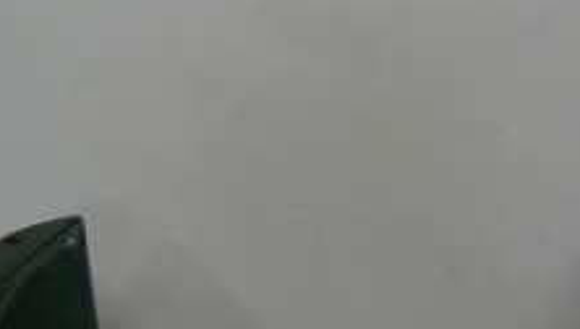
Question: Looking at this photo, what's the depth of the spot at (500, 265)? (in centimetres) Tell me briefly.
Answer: 11.6 centimetres or so.

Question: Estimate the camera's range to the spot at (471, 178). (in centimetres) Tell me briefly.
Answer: 12.5 centimetres, roughly.

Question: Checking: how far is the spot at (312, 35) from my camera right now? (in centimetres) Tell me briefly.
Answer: Maybe 14.3 centimetres.

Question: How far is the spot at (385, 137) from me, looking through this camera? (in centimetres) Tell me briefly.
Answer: The spot at (385, 137) sits about 13.1 centimetres away.

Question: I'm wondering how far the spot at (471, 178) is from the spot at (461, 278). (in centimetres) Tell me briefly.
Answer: Around 2.3 centimetres.

